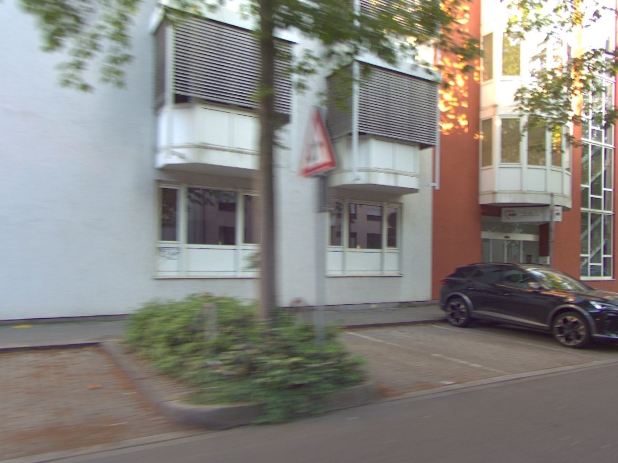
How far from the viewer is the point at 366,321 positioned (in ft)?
34.6

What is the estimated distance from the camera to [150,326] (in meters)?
6.08

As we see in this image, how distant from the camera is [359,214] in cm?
1742

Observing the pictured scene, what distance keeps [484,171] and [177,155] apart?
11088 mm

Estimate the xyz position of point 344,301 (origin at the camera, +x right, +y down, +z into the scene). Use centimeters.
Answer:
(97, 189, 1316)

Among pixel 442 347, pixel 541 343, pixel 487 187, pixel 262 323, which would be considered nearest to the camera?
pixel 262 323

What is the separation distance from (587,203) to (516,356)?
64.1 ft

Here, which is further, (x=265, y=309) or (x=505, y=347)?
(x=505, y=347)

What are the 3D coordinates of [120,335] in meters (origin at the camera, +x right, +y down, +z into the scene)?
(-3.19, 1.69, 7.73)

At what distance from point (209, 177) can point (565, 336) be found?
8.24 metres

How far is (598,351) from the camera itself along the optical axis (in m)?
8.42

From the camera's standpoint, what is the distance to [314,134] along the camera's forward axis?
5.43 meters

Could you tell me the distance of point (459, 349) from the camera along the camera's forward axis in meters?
8.01

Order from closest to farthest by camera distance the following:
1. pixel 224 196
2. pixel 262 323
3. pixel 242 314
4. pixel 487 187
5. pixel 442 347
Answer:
pixel 262 323, pixel 242 314, pixel 442 347, pixel 224 196, pixel 487 187

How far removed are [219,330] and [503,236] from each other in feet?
58.7

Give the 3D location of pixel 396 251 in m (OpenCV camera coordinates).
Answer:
(2.67, 0.60, 14.43)

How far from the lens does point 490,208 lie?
1715 cm

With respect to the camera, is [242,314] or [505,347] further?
[505,347]

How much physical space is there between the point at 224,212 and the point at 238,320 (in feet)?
30.3

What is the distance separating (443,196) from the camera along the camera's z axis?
52.0 ft

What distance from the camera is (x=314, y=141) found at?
219 inches

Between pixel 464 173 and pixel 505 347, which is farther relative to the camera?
pixel 464 173

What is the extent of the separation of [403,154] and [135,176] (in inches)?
275
